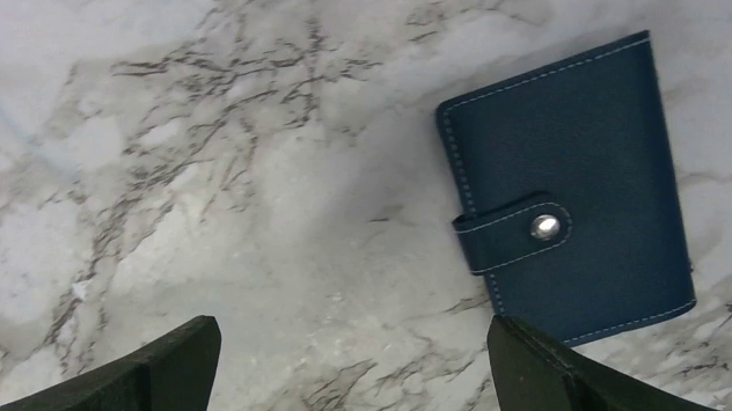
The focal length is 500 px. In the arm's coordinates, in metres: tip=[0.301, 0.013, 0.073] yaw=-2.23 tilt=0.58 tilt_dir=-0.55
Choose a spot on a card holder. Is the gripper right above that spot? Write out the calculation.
Card holder: pixel (570, 227)
Where the gripper would land: (369, 265)
Gap right in the picture ≈ 0.072 m
Gap up in the picture ≈ 0.021 m
Picture right, in the arm's axes = (cos(yaw), sin(yaw)) = (cos(-2.23), sin(-2.23)) = (-0.612, -0.790)
Picture up, in the arm's axes = (-sin(yaw), cos(yaw)) = (0.790, -0.612)
Move = gap right × picture right + gap up × picture up = 0.072 × (-0.612, -0.790) + 0.021 × (0.790, -0.612) = (-0.027, -0.070) m
Target = tip + move = (0.301, 0.013) + (-0.027, -0.070) = (0.274, -0.057) m
Length of the move = √((-0.027)² + (-0.070)²) = 0.075 m
Lined up (within 0.02 m)? 0.075 ≥ 0.02, so no
